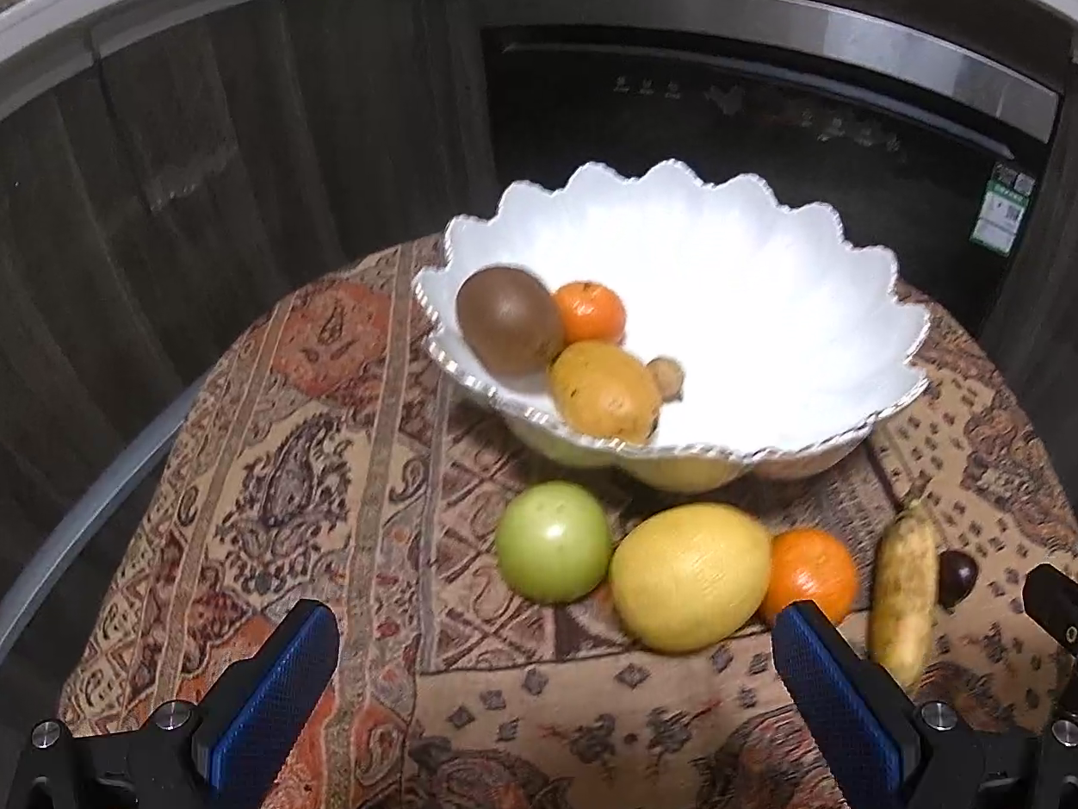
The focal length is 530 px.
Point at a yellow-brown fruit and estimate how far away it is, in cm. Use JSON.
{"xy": [605, 392], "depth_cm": 24.0}
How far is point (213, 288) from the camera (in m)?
0.388
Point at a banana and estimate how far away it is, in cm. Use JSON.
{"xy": [903, 590], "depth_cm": 18.3}
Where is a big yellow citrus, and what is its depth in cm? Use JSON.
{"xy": [689, 575], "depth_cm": 17.4}
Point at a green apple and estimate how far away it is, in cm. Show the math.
Position in the image: (552, 541)
Edges: (553, 481), (553, 605)
Apparent span = 605 - 481 = 124 px
Actual span ≈ 4.9 cm
Depth = focal length · actual span / apparent span = 530 · 4.9 / 124 = 20.9 cm
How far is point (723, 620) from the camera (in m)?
0.173
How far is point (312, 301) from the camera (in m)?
0.385
